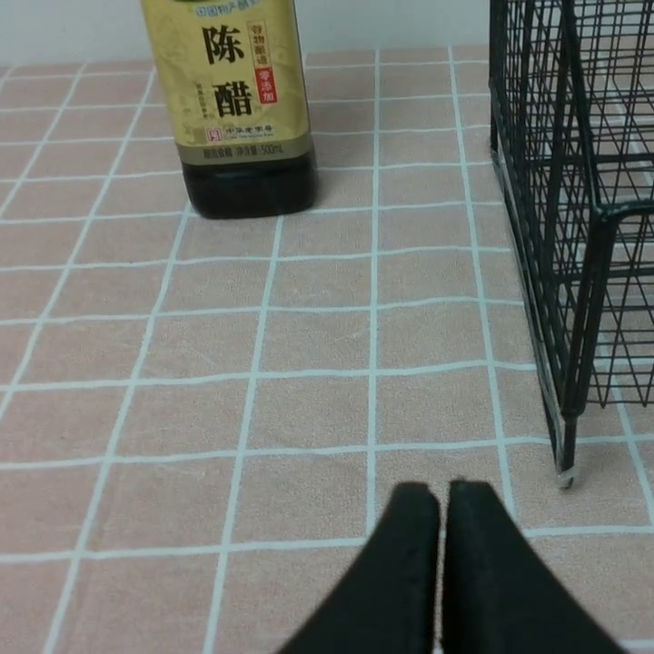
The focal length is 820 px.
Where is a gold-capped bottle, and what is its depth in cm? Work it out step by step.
Location: (239, 118)
Edge pixels: (169, 113), (305, 95)
Size in the image = √((305 - 169)² + (113 - 95)²) = 137 px
Real size ≈ 5.8 cm
Depth = focal length · real size / size in the image = 820 · 5.8 / 137 = 34.7 cm
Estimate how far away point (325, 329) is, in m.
0.327
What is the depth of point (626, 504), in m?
0.259
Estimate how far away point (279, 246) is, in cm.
37.2
